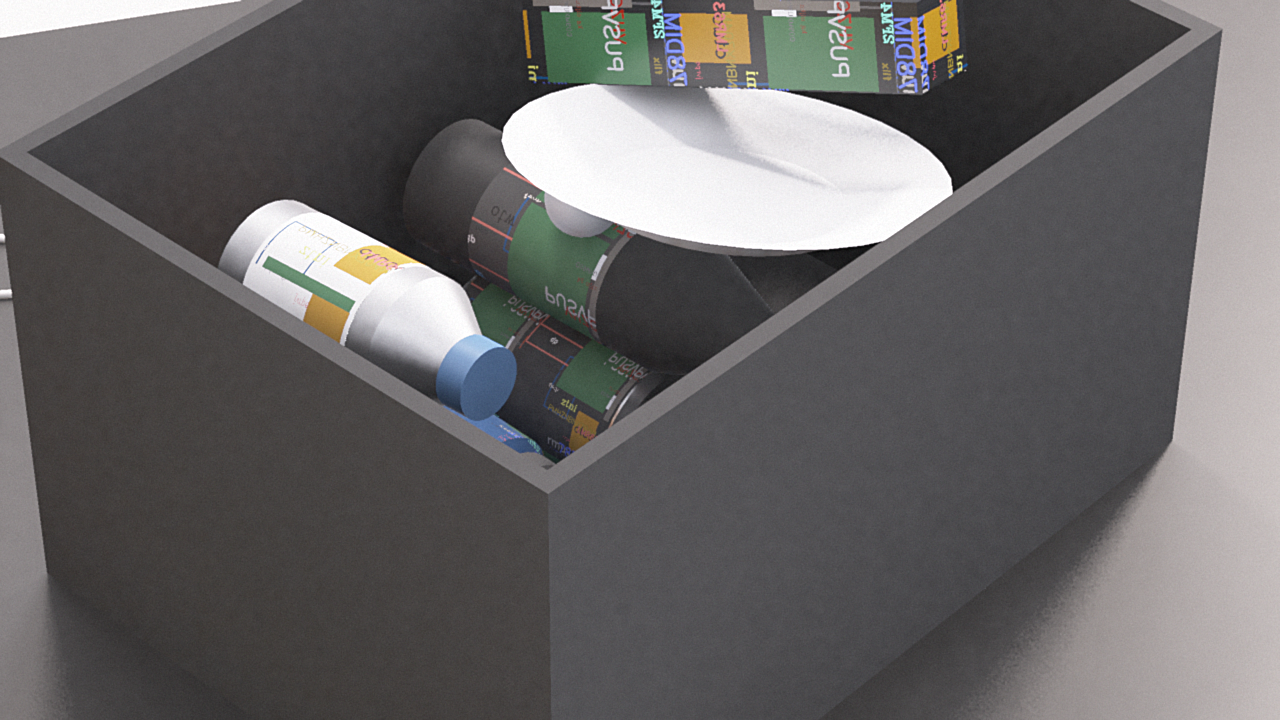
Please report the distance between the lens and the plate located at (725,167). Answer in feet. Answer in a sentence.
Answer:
I'd estimate 5.1 feet.
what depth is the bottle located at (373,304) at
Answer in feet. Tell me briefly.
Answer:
Depth: 4.6 feet.
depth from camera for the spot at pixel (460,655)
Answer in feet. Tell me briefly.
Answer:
Somewhere near 4.6 feet.
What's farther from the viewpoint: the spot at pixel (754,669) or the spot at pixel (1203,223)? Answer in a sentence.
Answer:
It's the spot at pixel (1203,223).
